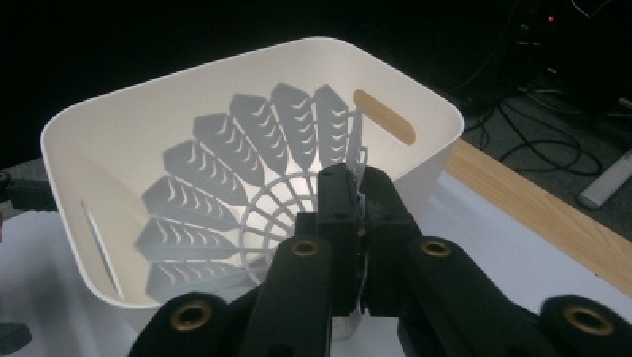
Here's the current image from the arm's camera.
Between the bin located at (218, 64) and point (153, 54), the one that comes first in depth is the bin located at (218, 64).
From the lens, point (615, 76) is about 126.6 centimetres away.
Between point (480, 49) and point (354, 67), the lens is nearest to point (354, 67).
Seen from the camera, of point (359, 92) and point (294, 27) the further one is point (294, 27).
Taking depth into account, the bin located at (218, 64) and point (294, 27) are 122.5 centimetres apart.
